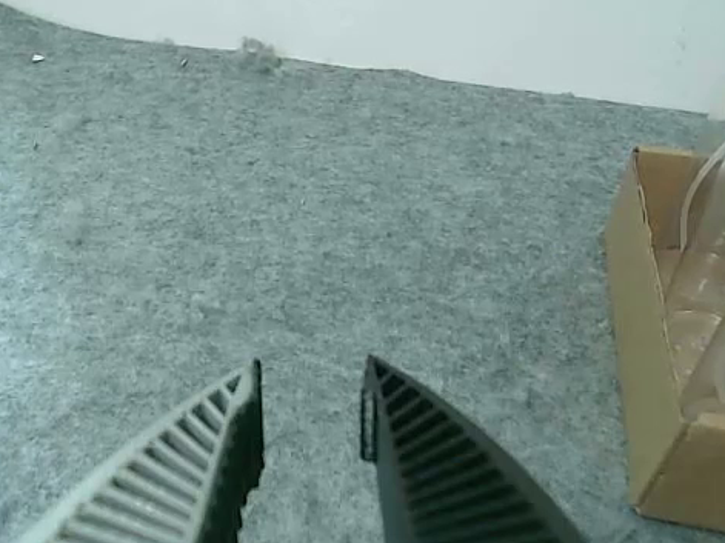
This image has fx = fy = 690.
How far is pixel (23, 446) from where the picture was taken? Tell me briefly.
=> The depth of pixel (23, 446) is 25.2 centimetres.
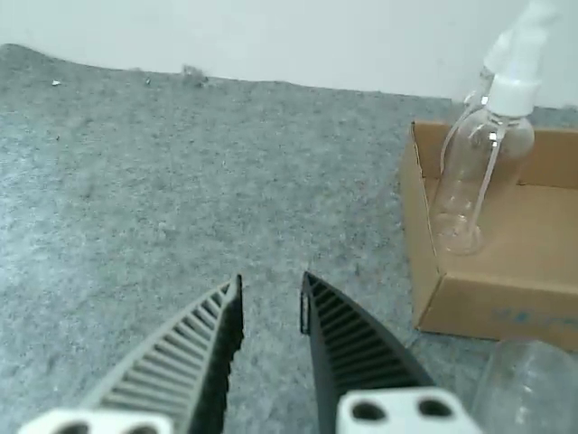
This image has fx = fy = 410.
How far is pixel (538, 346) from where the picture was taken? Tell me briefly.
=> The depth of pixel (538, 346) is 23.6 centimetres.
